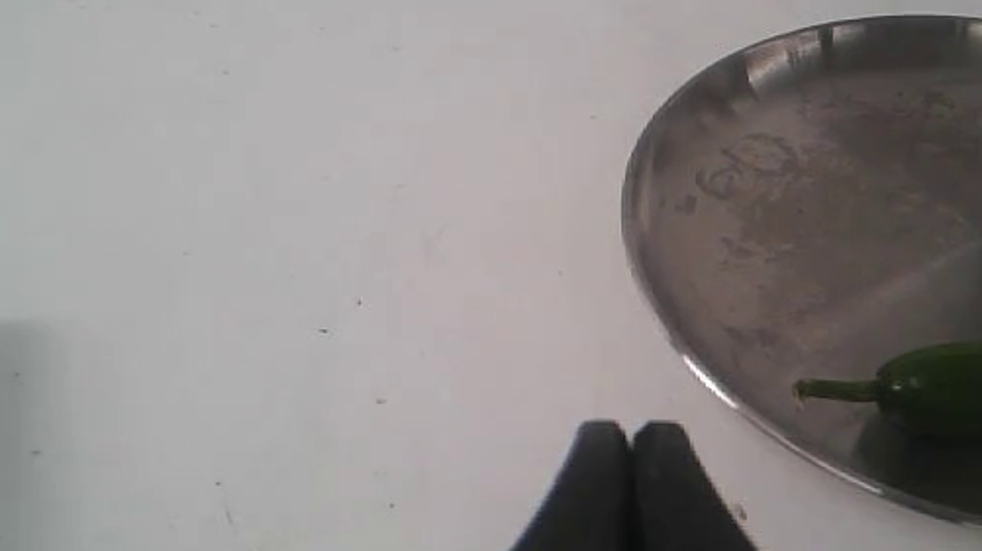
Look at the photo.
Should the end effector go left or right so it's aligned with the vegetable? right
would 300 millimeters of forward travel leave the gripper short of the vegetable nope
